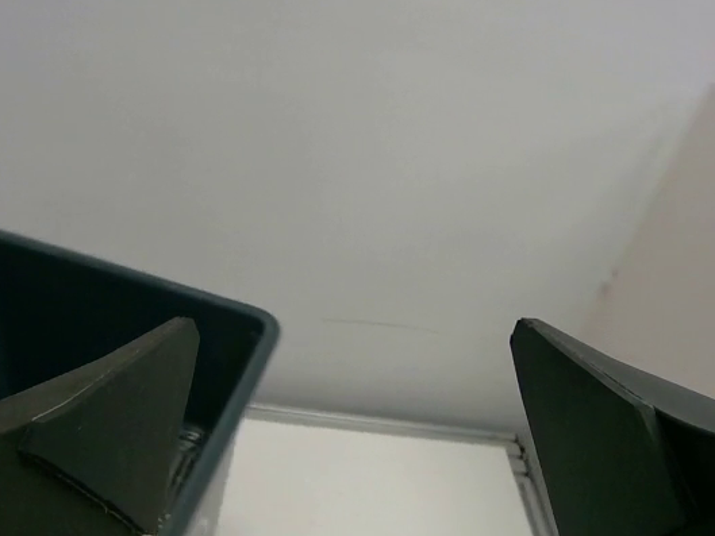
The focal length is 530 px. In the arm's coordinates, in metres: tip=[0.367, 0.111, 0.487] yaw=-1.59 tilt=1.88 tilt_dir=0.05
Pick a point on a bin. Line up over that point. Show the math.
Bin: pixel (20, 312)
Spot straight below the gripper: below the image
Offset right in the image ≈ -0.225 m
Offset up in the image ≈ 0.217 m
Image right, in the arm's axes = (cos(yaw), sin(yaw)) = (cos(-1.59), sin(-1.59)) = (-0.019, -1.000)
Image up, in the arm's axes = (-sin(yaw), cos(yaw)) = (1.000, -0.019)
Move = offset right × image right + offset up × image up = -0.225 × (-0.019, -1.000) + 0.217 × (1.000, -0.019) = (0.221, 0.221) m
New position = tip + move = (0.367, 0.111) + (0.221, 0.221) = (0.588, 0.332) m
Length of the move = √(0.221² + 0.221²) = 0.313 m
Lined up before moving (within 0.02 m)? 0.313 ≥ 0.02, so no
